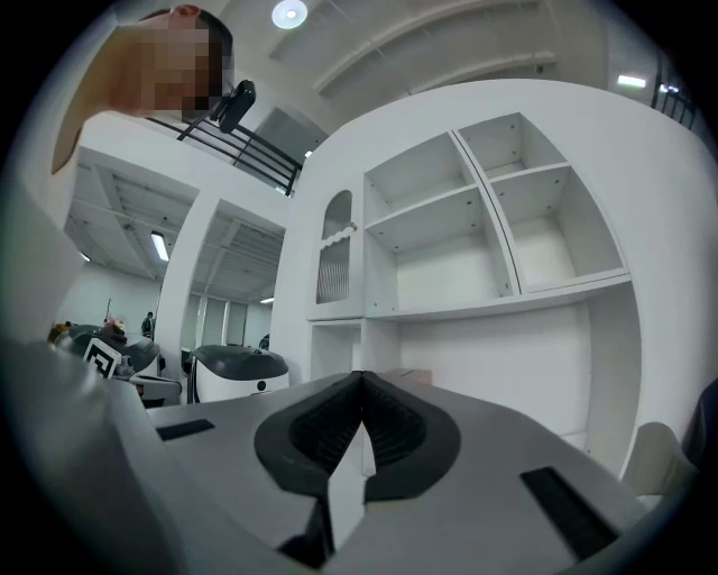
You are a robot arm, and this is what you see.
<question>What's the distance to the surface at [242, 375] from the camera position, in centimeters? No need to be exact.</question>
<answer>69 cm.</answer>
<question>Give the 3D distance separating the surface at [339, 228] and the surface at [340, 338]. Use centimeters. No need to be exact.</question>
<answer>50 cm.</answer>
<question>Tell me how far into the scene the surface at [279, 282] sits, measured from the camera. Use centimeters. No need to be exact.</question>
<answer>157 cm.</answer>
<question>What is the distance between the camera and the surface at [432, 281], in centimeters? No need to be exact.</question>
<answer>65 cm.</answer>
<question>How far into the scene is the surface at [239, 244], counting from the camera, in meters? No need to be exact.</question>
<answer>2.39 m.</answer>
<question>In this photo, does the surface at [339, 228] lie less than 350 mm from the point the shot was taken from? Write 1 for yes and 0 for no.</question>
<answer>0</answer>
